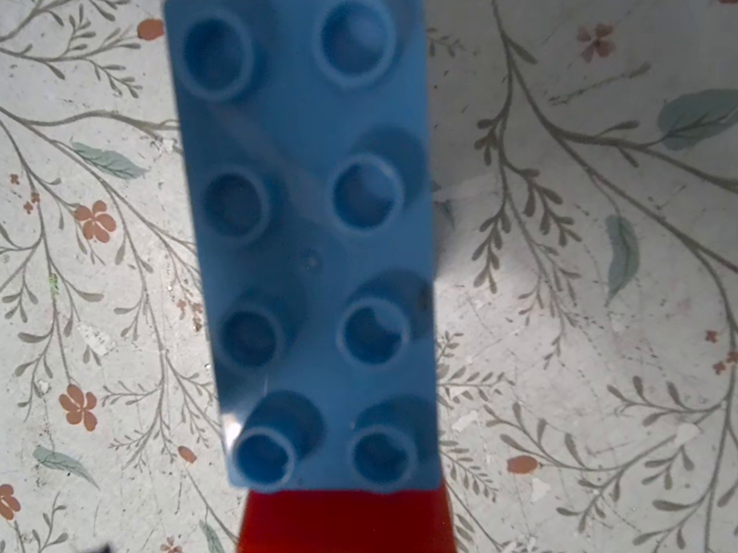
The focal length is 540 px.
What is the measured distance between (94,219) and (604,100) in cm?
17.8

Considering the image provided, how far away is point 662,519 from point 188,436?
181mm

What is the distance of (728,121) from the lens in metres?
0.17

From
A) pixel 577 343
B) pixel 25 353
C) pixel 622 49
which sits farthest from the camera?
pixel 25 353

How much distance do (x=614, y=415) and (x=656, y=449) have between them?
19 millimetres

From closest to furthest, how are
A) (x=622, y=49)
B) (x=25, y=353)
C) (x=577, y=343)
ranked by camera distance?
(x=622, y=49) → (x=577, y=343) → (x=25, y=353)

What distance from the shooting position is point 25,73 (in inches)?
7.41

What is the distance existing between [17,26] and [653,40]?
8.16 inches

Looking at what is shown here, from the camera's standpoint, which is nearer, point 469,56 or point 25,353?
point 469,56

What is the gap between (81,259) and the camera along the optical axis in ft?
0.66

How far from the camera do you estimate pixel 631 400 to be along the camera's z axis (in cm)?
18.7

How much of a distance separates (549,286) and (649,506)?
8.6cm

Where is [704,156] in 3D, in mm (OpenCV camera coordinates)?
(102, -34, 169)

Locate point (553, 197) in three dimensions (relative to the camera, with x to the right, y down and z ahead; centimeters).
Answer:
(5.9, -2.4, 17.6)

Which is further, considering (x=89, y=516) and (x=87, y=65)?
(x=89, y=516)

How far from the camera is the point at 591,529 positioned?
0.20m

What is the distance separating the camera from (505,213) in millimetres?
179

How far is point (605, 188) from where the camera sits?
174 mm

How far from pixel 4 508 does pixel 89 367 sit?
0.08 m

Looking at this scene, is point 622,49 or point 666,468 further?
point 666,468

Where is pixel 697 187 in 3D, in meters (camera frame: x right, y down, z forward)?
(0.101, -0.026, 0.171)

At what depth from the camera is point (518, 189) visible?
0.18m

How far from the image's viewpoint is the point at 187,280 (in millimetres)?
198
